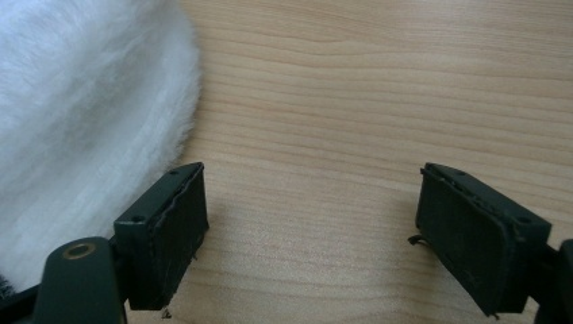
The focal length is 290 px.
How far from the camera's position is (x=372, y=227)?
10.1 centimetres

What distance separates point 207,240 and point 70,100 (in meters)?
0.06

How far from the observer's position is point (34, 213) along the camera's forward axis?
84mm

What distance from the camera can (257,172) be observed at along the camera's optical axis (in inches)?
4.40

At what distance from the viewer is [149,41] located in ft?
0.35

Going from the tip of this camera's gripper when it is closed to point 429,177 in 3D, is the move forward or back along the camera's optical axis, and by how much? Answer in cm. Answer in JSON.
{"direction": "back", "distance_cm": 3.0}

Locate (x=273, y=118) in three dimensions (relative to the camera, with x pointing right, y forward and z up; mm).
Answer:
(-5, 124, 18)

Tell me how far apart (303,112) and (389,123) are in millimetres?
37

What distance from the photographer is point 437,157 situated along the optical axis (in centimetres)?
11.5

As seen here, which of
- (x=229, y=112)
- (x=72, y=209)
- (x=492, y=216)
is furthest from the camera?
(x=229, y=112)

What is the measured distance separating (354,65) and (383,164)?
0.05 meters

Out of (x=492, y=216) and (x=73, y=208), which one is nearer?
(x=492, y=216)

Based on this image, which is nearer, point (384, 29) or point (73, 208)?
point (73, 208)

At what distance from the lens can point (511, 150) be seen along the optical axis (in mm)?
116

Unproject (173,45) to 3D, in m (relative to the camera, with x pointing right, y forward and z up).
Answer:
(-0.046, 0.119, 0.048)

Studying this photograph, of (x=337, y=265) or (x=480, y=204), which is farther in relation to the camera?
(x=337, y=265)

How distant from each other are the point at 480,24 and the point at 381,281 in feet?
0.47

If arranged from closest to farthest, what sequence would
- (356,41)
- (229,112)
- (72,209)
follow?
(72,209) → (229,112) → (356,41)

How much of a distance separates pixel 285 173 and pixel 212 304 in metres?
0.05

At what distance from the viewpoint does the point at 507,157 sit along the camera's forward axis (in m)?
0.12

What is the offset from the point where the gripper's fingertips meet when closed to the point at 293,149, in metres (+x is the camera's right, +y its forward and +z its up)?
(-0.006, 0.004, 0.012)

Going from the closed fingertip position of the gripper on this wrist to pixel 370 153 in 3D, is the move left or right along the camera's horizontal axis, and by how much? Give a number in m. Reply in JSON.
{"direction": "right", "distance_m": 0.025}

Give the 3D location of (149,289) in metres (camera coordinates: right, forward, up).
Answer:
(-0.028, 0.061, -0.027)

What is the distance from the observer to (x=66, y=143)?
8.8cm

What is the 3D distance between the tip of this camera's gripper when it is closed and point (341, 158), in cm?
1.5

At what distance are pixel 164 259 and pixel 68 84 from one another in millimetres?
63

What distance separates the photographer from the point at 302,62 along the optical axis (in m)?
0.14
